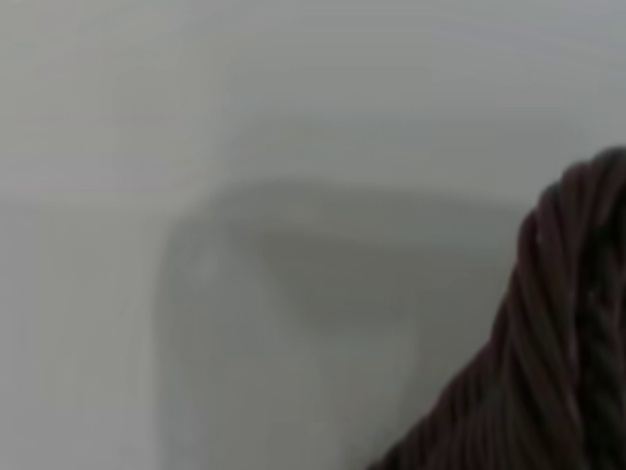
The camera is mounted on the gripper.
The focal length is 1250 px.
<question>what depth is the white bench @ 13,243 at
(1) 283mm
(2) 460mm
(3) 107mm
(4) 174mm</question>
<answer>1</answer>
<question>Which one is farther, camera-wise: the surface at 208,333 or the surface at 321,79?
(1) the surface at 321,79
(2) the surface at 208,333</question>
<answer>1</answer>
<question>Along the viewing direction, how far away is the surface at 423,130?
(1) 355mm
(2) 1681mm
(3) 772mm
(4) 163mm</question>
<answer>1</answer>
